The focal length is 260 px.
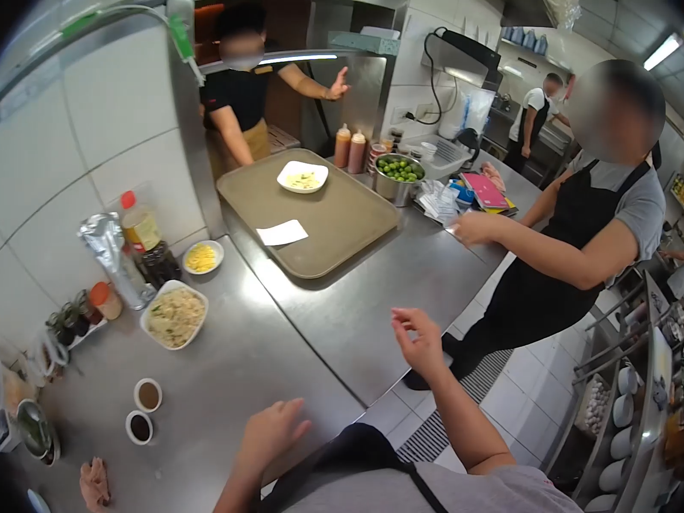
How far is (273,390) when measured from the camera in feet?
1.59

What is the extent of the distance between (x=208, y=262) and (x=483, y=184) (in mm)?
1078

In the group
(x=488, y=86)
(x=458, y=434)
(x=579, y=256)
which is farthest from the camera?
(x=488, y=86)

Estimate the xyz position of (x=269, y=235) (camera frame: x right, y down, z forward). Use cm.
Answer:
(-19.5, -5.7, 68.9)

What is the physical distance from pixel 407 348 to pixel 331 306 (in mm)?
265

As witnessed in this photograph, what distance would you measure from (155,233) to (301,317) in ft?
1.28

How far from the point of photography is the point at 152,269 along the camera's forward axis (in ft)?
1.82

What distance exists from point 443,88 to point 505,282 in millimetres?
886

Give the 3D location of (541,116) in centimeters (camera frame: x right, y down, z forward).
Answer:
(212.1, -151.6, 190.9)

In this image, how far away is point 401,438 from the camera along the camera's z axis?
1.11 metres

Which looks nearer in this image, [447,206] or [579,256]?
[579,256]

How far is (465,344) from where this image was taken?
3.727 ft

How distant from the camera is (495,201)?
930 mm

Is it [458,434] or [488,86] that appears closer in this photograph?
[458,434]

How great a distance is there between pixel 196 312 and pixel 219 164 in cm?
94.1

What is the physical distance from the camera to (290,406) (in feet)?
1.15

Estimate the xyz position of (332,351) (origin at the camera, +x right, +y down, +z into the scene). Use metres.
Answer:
(-0.020, 0.200, 0.532)

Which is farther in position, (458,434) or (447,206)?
(447,206)

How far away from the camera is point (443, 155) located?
1.09 metres

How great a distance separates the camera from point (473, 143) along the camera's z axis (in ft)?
3.52

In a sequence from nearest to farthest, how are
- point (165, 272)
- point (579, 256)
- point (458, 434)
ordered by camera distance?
point (458, 434) → point (579, 256) → point (165, 272)

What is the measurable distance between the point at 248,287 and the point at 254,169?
46.5 cm

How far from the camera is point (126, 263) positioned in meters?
0.46
